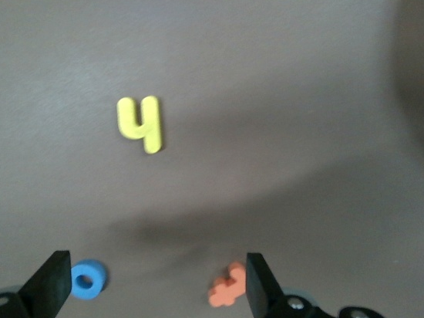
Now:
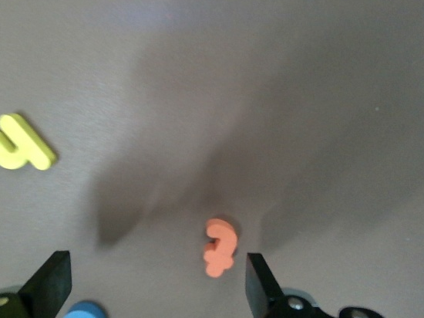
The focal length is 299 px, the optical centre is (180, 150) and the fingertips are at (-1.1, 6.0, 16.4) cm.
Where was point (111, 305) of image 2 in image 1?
[114, 269]
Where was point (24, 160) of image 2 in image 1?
[142, 136]
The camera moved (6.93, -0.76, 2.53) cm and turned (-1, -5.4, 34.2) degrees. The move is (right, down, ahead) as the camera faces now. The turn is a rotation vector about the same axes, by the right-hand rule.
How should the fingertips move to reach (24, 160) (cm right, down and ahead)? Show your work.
Same point in image 1: (142, 136)
Lens distortion: small
Corrected for the turn = (142, 136) rotated by (1, 5.4, -34.2) degrees = (166, 147)
Disparity in x = 166 − 24 = 142 px
Pixels from centre = 166 − 180 = -14 px
Depth = (focal length × move right − pixels from centre × move ahead) / disparity = (299 × 6.93 − (-14) × 2.53) / 142 = (2072.07 − (-35.42)) / 142 = 2107.49 / 142 = 14.8 cm
Right of the camera = (x − centre x) × depth / focal length = (24 − 180) × 14.8 / 299 = -7.7 cm
Down from the camera = (y − centre y) × depth / focal length = (160 − 150) × 14.8 / 299 = 0.5 cm
Offset = (right, down, depth) − fingertips = (-7.7, 0.5, 14.8) − (-1.1, 6.0, 16.4) = (-6.6, -5.5, -1.6) cm
Is that point where the fingertips would close? no
